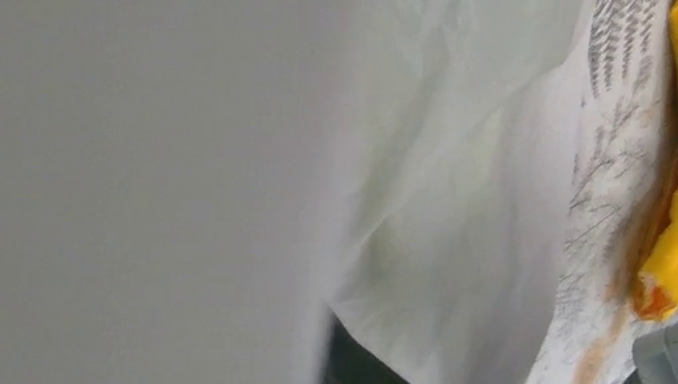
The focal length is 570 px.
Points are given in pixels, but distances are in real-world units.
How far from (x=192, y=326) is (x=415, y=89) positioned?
0.313ft

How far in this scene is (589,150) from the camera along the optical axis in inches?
10.90

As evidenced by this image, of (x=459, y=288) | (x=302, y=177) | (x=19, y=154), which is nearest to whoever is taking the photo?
(x=19, y=154)

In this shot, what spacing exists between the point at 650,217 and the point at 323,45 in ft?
0.947

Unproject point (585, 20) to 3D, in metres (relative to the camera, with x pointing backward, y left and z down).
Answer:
(-0.246, -0.100, -0.070)

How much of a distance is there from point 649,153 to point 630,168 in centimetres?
2.3

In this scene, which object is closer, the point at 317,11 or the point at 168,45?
the point at 168,45

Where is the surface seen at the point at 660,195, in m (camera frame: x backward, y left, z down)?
(-0.362, -0.193, 0.003)

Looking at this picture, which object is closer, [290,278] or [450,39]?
[290,278]

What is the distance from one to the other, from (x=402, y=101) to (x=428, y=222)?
44 mm

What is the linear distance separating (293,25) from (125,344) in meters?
0.087

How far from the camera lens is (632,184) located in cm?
32.5

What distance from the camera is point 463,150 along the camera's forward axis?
20.2 centimetres

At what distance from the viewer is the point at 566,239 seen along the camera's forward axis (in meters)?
0.279

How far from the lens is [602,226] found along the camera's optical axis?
12.24 inches

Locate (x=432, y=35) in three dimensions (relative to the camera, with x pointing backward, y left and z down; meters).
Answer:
(-0.178, -0.028, -0.047)

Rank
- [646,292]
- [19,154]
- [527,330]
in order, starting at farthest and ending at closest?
[646,292]
[527,330]
[19,154]

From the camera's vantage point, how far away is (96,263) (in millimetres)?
119

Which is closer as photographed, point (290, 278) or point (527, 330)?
point (290, 278)

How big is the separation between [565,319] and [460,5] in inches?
7.50

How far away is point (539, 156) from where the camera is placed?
240mm

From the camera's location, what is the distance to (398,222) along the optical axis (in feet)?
0.603

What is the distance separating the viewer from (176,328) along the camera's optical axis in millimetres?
135
